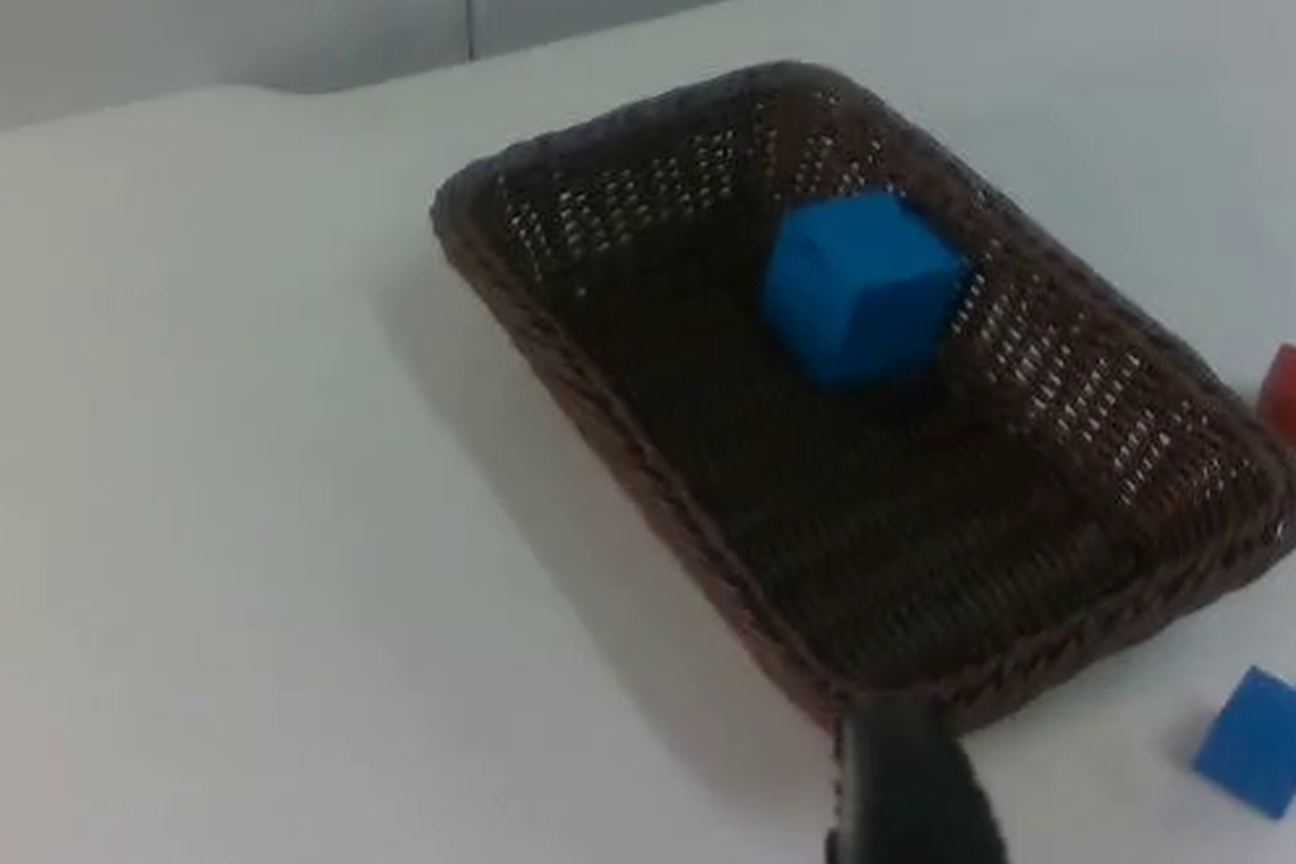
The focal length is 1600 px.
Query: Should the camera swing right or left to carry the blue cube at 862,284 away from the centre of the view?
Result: left
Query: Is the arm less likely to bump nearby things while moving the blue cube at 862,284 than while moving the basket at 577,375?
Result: yes
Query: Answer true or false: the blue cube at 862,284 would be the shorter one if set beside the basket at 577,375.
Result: true
